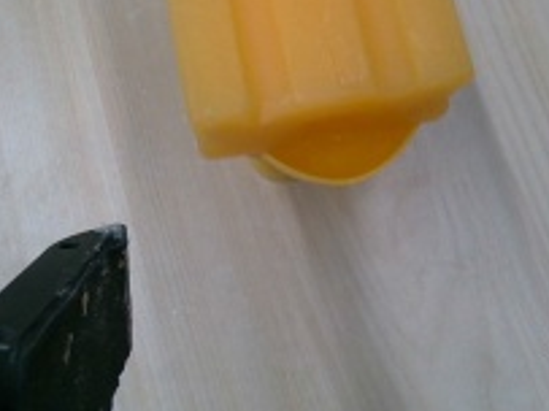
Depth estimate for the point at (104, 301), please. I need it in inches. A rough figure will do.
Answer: About 3 in
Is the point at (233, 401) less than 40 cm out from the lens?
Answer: Yes
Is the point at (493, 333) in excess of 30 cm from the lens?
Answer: No
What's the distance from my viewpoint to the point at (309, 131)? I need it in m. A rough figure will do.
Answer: About 0.15 m
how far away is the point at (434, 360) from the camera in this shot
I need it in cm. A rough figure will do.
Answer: About 21 cm
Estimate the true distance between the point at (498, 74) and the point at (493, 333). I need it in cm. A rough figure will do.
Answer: About 10 cm
